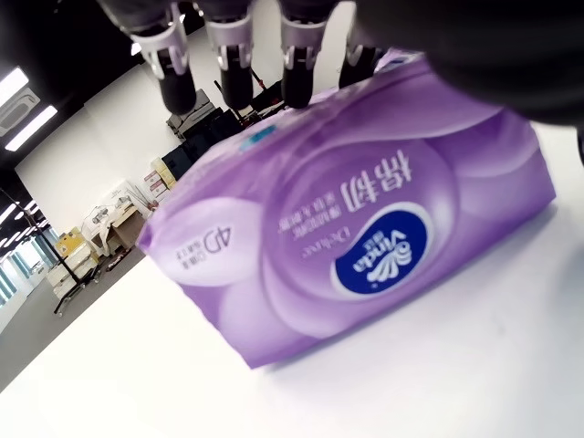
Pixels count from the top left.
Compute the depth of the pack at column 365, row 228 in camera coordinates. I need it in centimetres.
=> It's 11.1 centimetres away.
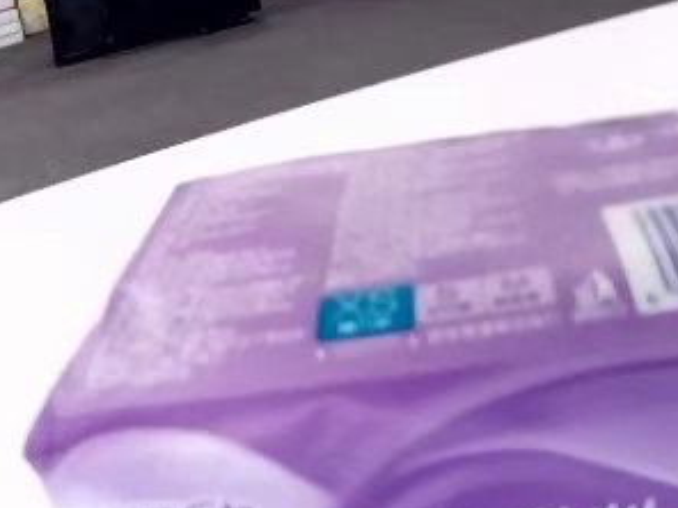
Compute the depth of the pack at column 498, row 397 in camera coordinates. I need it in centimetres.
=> It's 11.8 centimetres away.
